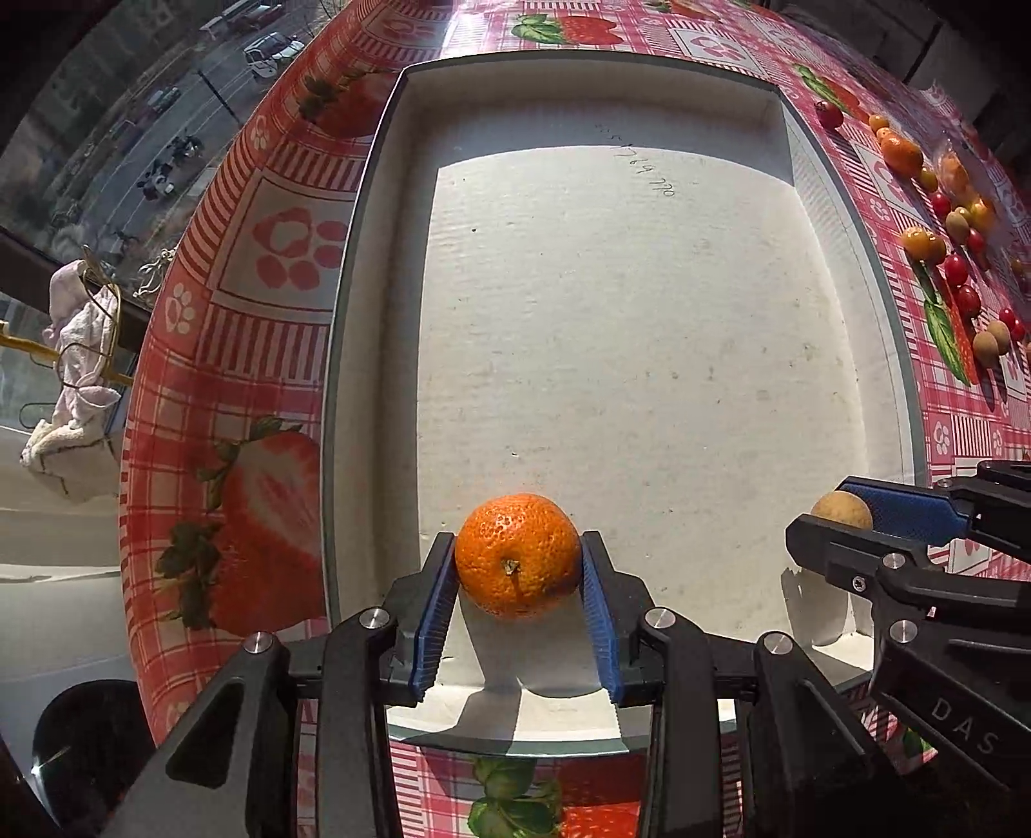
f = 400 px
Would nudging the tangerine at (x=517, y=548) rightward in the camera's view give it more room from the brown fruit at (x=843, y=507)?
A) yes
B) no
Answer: B) no
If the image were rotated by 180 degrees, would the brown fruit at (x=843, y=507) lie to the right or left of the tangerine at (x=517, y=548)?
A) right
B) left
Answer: B) left
